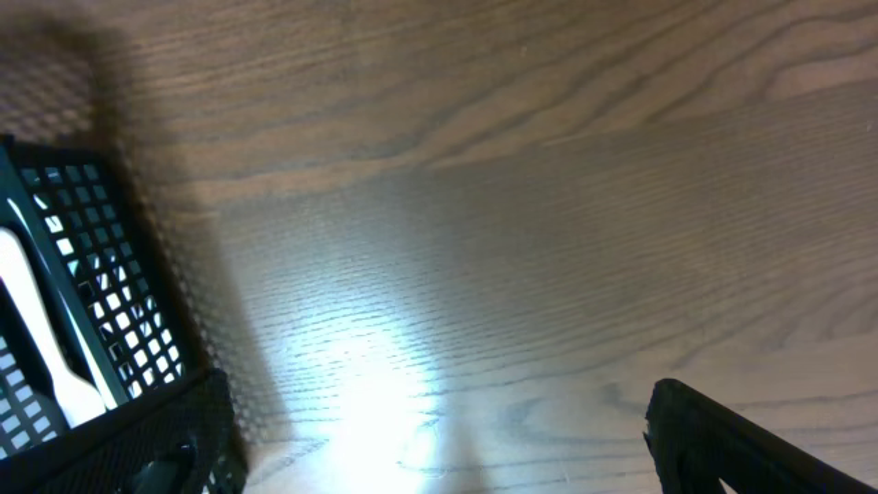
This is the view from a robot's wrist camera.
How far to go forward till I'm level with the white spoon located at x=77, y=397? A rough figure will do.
6 in
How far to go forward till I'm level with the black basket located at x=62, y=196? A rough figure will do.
6 in
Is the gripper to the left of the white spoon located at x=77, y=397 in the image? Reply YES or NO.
NO
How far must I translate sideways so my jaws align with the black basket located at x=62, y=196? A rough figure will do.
Left: 8 in
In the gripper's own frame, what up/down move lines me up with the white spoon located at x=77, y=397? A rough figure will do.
Down: 6 in
